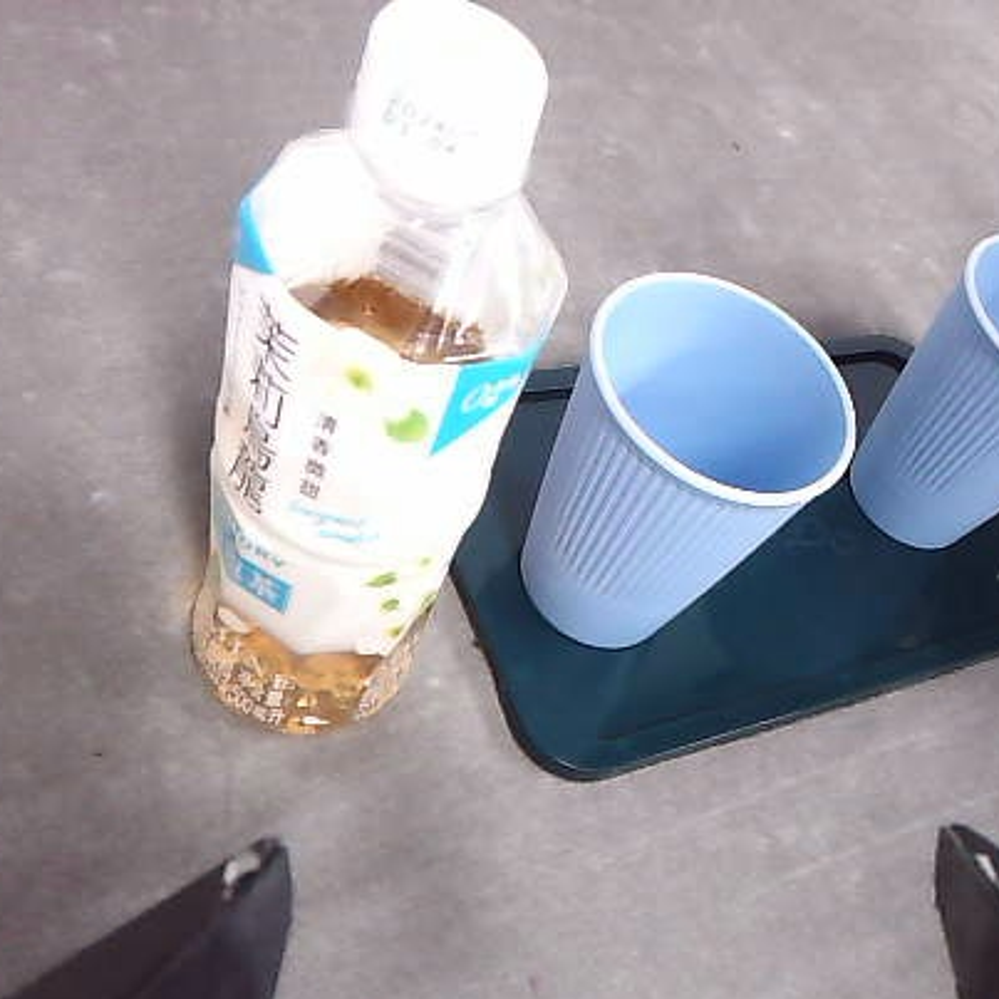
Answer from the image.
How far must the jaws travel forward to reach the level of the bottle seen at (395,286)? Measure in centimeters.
11
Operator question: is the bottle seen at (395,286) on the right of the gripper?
no
